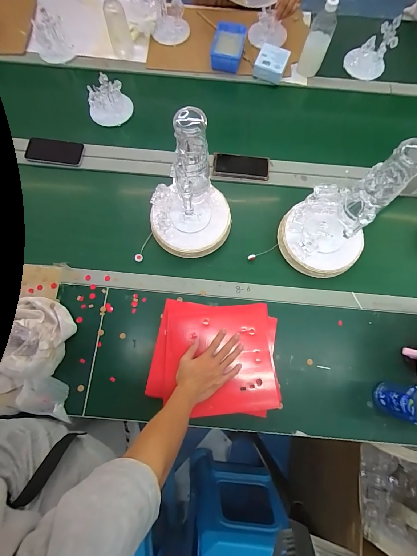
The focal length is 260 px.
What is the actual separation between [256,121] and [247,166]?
7.25 inches

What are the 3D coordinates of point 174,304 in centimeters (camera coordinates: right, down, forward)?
(-8.4, 6.5, 63.7)

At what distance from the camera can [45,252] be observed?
673mm

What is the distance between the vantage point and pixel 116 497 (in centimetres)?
23.9

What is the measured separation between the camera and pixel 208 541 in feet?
2.46

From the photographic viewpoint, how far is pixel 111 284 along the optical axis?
2.159 feet

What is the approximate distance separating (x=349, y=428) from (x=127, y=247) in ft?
2.23

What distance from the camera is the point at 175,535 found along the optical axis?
1075 mm

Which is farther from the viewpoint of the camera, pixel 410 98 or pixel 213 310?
pixel 410 98

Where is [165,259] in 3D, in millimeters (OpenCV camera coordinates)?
(-112, -48, 685)

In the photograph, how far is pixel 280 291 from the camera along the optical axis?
665 millimetres

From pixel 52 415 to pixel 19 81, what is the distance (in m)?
1.02

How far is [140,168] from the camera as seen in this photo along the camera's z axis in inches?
29.59

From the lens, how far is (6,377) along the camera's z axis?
573 mm

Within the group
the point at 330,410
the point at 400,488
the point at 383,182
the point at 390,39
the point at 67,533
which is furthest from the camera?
the point at 400,488

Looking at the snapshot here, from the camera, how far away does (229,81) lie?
0.85m

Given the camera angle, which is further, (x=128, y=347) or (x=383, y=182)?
(x=128, y=347)

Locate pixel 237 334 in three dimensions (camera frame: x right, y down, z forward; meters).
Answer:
(0.068, 0.133, 0.610)

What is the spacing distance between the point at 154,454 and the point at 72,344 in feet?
1.24

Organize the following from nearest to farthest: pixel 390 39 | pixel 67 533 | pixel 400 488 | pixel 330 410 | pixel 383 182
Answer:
pixel 67 533 → pixel 383 182 → pixel 330 410 → pixel 390 39 → pixel 400 488

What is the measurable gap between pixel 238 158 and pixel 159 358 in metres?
0.59

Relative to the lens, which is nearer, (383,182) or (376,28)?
(383,182)

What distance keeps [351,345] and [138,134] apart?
2.799ft
